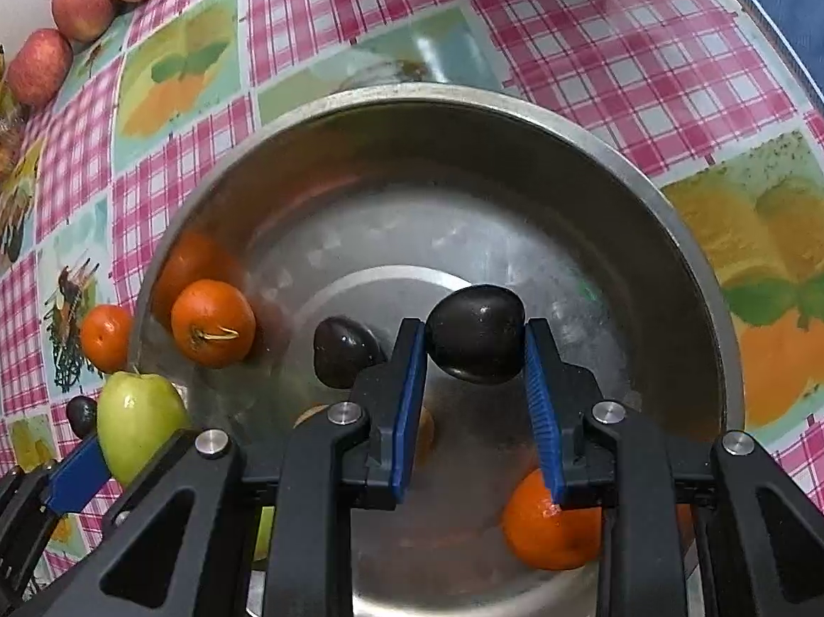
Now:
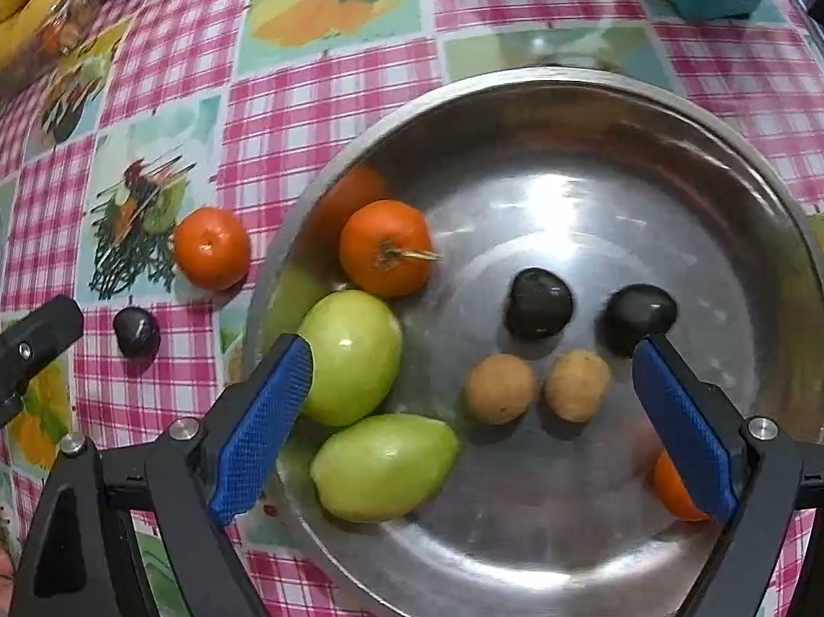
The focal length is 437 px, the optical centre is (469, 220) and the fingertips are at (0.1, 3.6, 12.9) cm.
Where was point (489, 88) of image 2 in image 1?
[270, 138]
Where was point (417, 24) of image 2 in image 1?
[237, 83]
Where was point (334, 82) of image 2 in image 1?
[178, 163]
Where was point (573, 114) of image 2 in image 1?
[363, 137]
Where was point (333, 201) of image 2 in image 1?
[165, 287]
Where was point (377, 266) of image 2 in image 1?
[193, 348]
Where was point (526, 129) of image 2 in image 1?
[332, 164]
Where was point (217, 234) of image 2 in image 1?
[106, 328]
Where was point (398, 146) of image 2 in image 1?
[209, 220]
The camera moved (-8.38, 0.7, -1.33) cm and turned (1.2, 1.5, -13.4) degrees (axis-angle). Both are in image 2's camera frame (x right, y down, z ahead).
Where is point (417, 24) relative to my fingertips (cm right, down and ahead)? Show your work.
In image 1: (237, 83)
Lens distortion: too large to triangulate
Depth ~ 21.9 cm
Right of the camera ~ -2.8 cm
Down from the camera ~ -10.6 cm
From the fingertips = (right, down, depth) - fingertips = (-2.8, -10.6, 21.9) - (0.1, 3.6, 12.9) = (-2.9, -14.2, 9.0) cm
Would the fingertips close on that exact spot? no
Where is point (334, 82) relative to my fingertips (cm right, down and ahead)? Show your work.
In image 1: (178, 163)
Lens distortion: too large to triangulate
Depth ~ 21.1 cm
Right of the camera ~ -7.0 cm
Down from the camera ~ -7.2 cm
From the fingertips = (right, down, depth) - fingertips = (-7.0, -7.2, 21.1) - (0.1, 3.6, 12.9) = (-7.1, -10.8, 8.2) cm
Would the fingertips close on that exact spot? no
